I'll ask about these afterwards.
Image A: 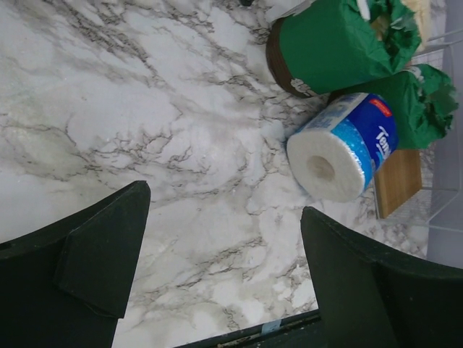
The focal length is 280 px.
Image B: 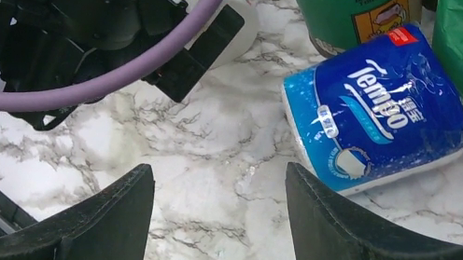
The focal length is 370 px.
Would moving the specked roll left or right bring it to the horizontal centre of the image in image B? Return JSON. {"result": "left"}
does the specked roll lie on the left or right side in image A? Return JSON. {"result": "right"}
